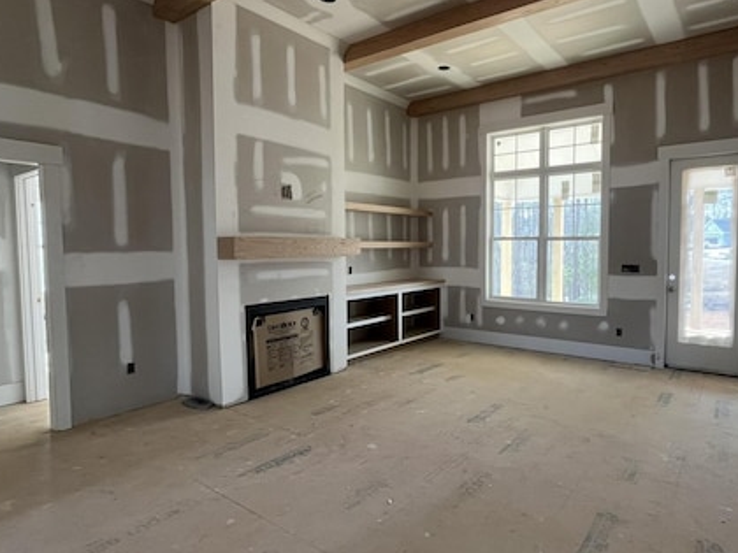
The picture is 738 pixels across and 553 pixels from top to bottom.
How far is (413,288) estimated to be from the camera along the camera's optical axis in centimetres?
582

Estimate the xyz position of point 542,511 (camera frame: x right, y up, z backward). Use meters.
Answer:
(0.87, -1.17, -2.20)

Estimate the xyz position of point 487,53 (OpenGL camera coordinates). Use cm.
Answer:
(130, 238, -475)

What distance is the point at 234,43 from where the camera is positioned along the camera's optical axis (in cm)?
389

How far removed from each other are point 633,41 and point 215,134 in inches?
160

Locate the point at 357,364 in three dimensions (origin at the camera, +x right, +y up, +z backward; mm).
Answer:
(-82, -979, -5191)

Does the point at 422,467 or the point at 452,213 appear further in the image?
the point at 452,213

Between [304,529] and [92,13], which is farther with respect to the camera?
[92,13]

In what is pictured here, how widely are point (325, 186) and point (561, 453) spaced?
319 centimetres

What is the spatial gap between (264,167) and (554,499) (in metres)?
3.36

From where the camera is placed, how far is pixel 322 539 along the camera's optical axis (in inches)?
83.2

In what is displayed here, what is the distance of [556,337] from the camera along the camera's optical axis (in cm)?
536

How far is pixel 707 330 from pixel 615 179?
73.2 inches

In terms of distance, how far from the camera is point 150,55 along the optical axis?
3991 mm

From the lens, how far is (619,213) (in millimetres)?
4792

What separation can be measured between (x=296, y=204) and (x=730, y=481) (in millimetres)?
3830

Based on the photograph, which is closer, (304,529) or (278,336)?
(304,529)

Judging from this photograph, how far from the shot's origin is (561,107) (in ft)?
16.9

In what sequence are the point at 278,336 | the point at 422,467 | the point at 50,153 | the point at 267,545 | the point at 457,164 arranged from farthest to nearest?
the point at 457,164 → the point at 278,336 → the point at 50,153 → the point at 422,467 → the point at 267,545

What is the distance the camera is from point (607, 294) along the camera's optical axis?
4.90m

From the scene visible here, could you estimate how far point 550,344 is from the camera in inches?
213

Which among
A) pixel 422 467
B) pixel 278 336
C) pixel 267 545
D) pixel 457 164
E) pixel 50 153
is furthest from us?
pixel 457 164

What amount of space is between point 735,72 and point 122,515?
590 centimetres
